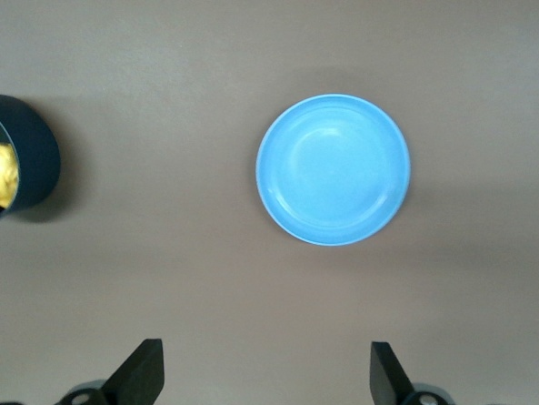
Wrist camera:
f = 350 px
I can touch the blue plate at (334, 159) with my fingertips by moving 6.9 cm to the right, 10.4 cm up and 32.4 cm forward.
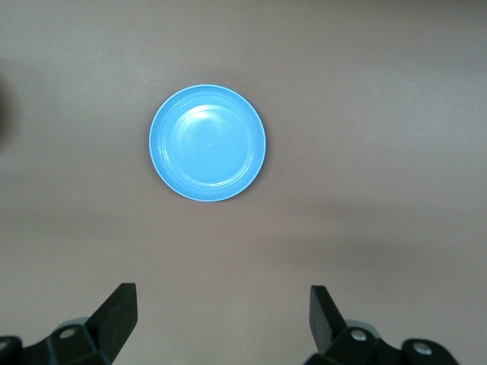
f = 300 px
I can touch the blue plate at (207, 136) with my fingertips by moving 5.2 cm to the left, 10.1 cm up and 36.8 cm forward.
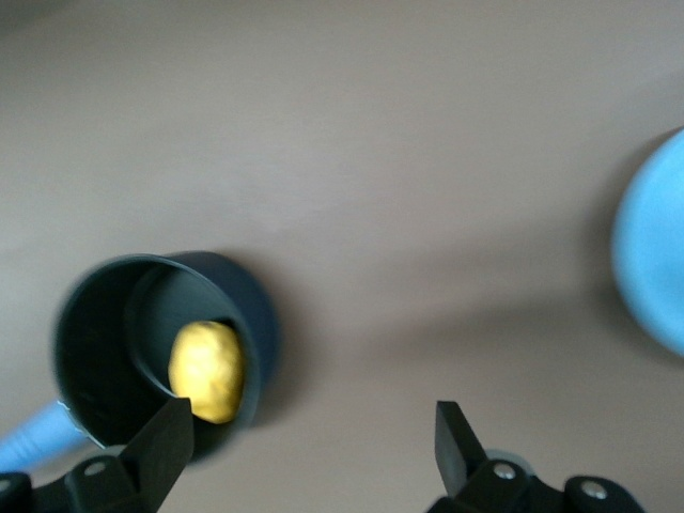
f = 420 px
I can touch the blue plate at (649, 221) with my fingertips by moving 24.9 cm to the right, 7.0 cm up and 16.2 cm forward.
